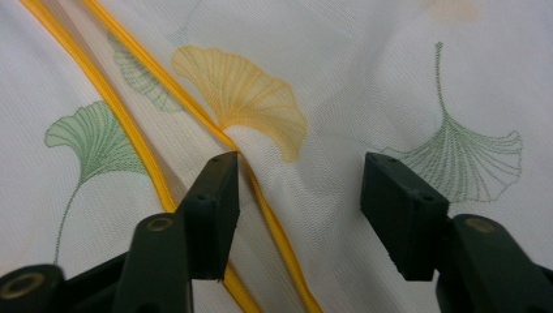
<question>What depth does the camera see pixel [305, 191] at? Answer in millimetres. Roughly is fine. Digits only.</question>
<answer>111</answer>
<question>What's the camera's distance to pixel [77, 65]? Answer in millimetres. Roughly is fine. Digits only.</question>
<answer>118</answer>
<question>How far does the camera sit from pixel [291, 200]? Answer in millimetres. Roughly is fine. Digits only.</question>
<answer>111</answer>
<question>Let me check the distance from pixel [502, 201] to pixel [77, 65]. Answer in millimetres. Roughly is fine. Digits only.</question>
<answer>181</answer>
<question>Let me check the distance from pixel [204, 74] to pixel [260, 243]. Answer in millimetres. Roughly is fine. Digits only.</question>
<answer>72</answer>
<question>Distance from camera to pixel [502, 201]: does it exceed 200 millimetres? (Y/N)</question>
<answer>N.</answer>
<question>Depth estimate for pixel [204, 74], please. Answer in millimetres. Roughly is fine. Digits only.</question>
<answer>117</answer>
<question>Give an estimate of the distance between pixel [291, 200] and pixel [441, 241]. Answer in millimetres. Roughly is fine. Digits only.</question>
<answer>55</answer>
